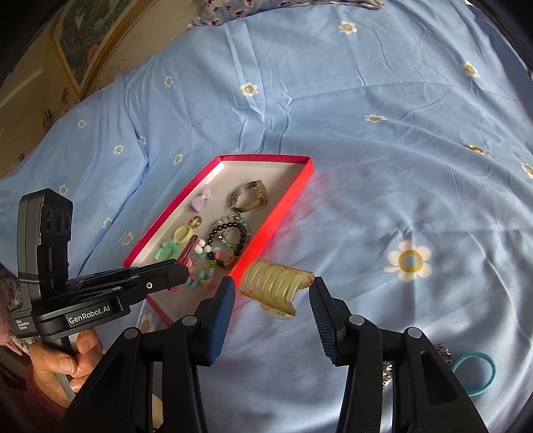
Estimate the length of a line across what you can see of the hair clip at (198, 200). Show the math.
Actual size ~ 4.5 cm
Edge pixels: (193, 209), (208, 187)
Size in the image = sqrt((208 - 193)**2 + (209 - 187)**2) = 27 px
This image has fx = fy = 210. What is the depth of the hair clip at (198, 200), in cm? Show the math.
Depth = focal length * actual size / size in the image = 210 * 4.5 / 27 = 35.0 cm
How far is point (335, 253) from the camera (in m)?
0.193
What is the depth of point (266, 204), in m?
0.285
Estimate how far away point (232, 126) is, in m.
0.504
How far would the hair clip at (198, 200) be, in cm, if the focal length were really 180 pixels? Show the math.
Depth = focal length * actual size / size in the image = 180 * 4.5 / 27 = 30.0 cm
